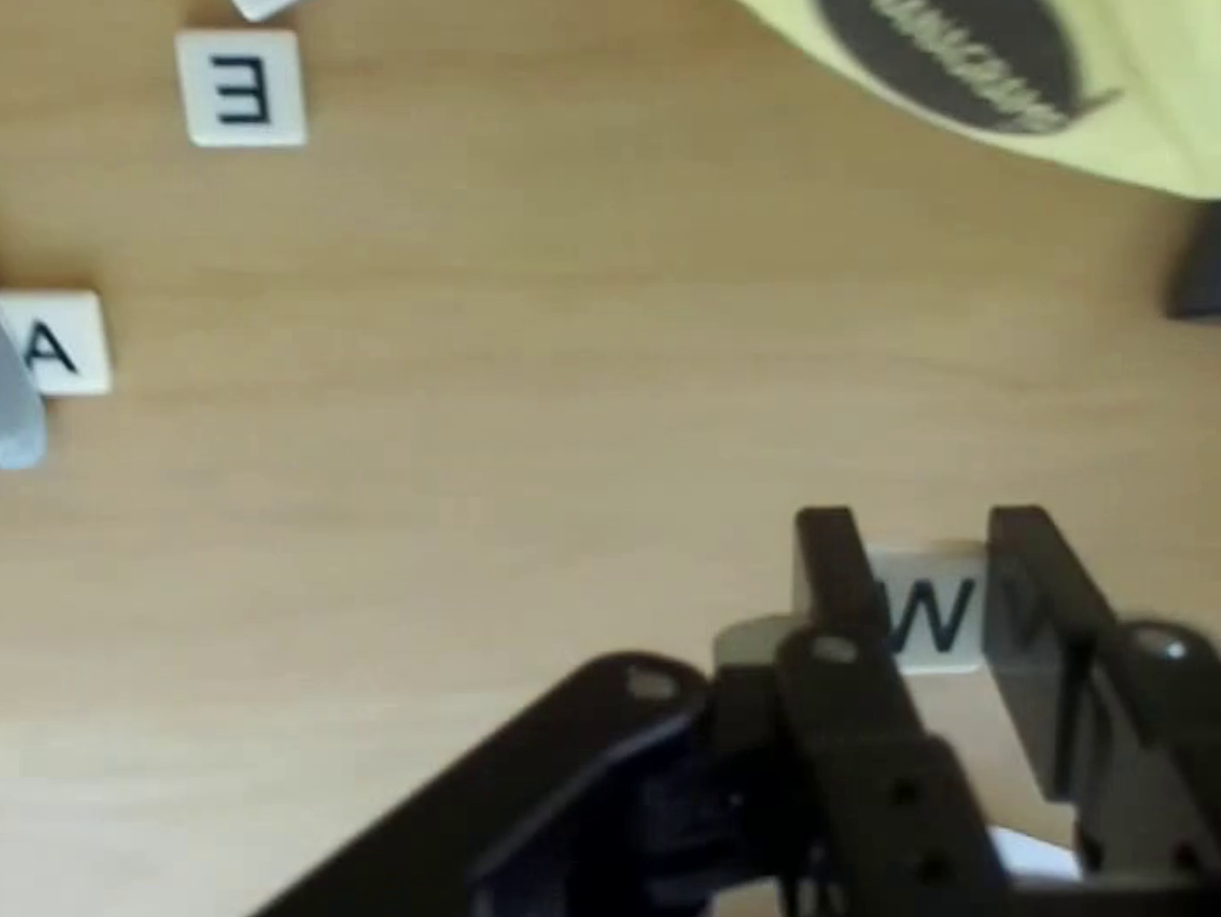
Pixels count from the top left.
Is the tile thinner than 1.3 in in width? yes
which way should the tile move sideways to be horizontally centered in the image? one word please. right
